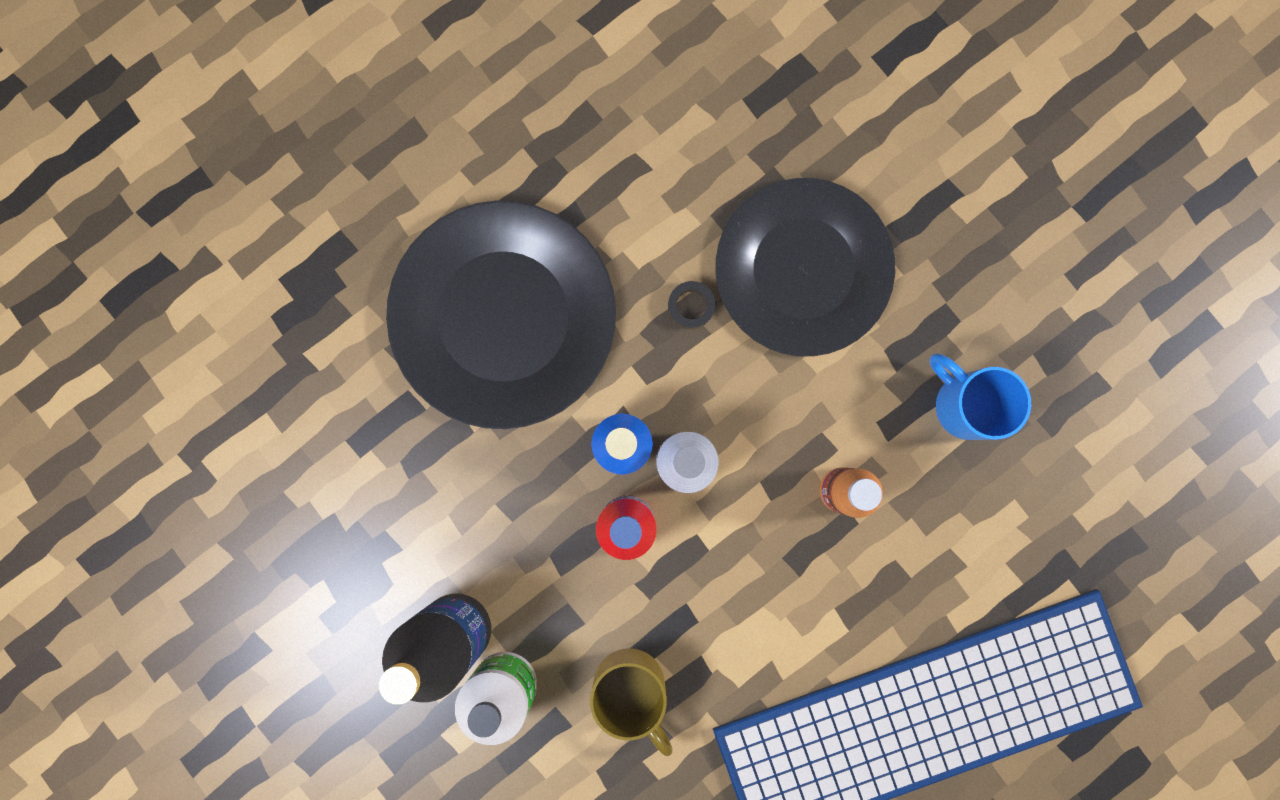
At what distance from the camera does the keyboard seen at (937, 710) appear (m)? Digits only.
1.24
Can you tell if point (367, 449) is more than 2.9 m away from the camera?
no
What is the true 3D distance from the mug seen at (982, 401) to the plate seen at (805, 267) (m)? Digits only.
0.24
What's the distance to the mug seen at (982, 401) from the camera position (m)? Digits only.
1.26
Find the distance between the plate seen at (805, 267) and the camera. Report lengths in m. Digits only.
1.27
